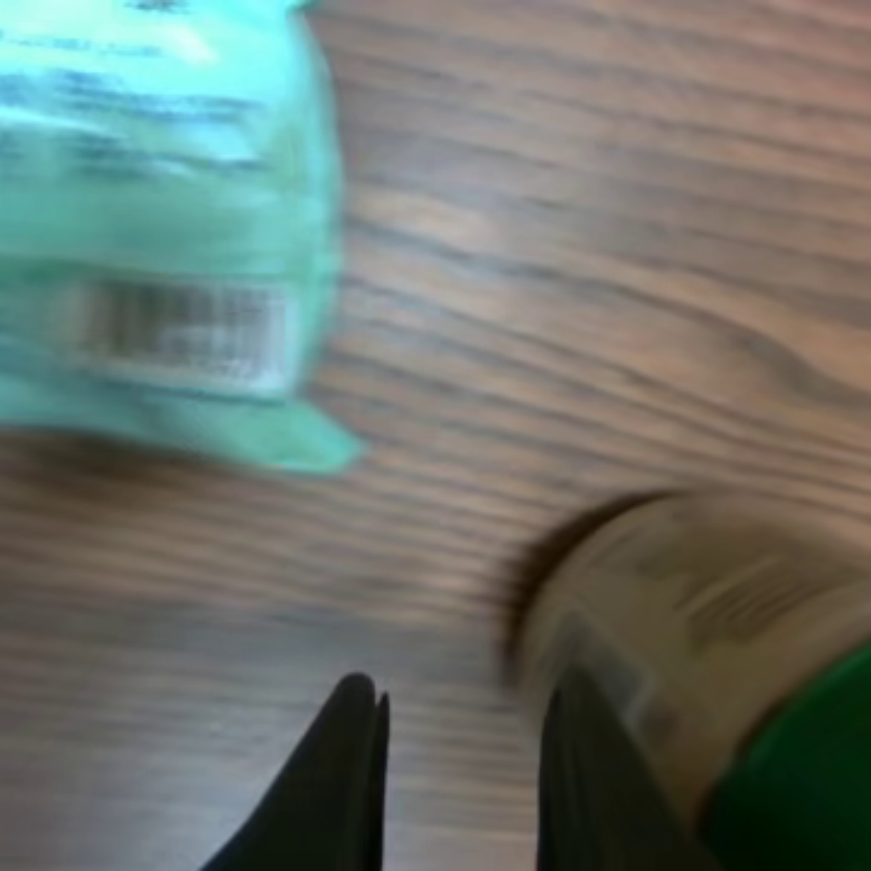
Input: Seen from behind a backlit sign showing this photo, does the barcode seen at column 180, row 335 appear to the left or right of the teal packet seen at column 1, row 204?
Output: left
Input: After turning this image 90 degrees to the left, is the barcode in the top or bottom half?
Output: bottom
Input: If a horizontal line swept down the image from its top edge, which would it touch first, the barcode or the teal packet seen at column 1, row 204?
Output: the teal packet
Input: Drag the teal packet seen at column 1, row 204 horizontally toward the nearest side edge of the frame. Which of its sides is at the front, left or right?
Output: left
